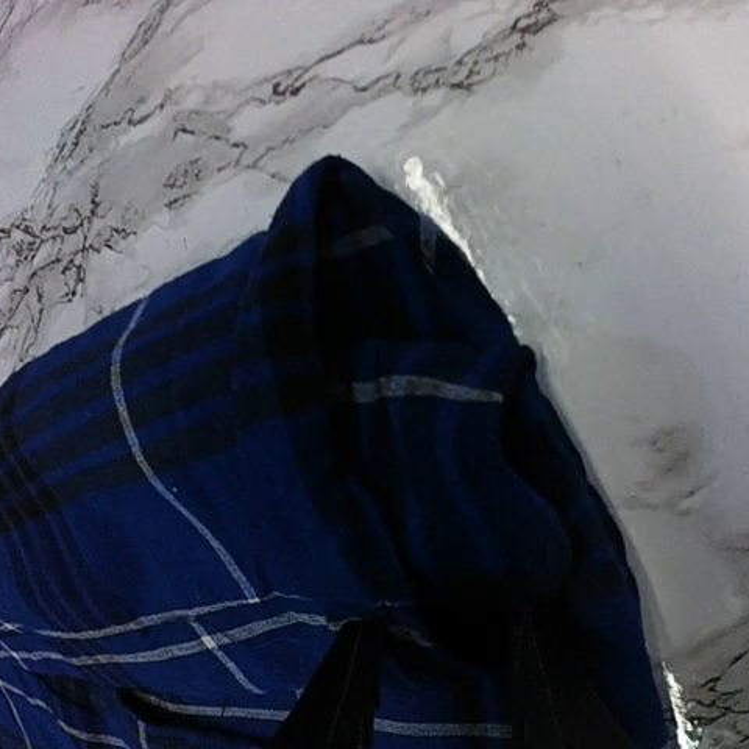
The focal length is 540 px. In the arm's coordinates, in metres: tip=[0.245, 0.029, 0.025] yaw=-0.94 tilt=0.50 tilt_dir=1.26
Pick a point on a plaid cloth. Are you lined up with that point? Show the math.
Plaid cloth: pixel (306, 440)
Going straight down, the gripper lands at: (429, 642)
Gap right in the picture ~ -0.016 m
Gap up in the picture ~ 0.041 m
Picture right, in the arm's axes = (cos(yaw), sin(yaw)) = (cos(-0.94), sin(-0.94)) = (0.590, -0.808)
Picture up, in the arm's axes = (-sin(yaw), cos(yaw)) = (0.808, 0.590)
Move = gap right * picture right + gap up * picture up = -0.016 * (0.590, -0.808) + 0.041 * (0.808, 0.590) = (0.024, 0.037) m
Goal = tip + move = (0.245, 0.029) + (0.024, 0.037) = (0.269, 0.066) m
Distance to move = sqrt(0.024**2 + 0.037**2) = 0.044 m
Lined up (within 0.02 m)? 0.044 >= 0.02, so no
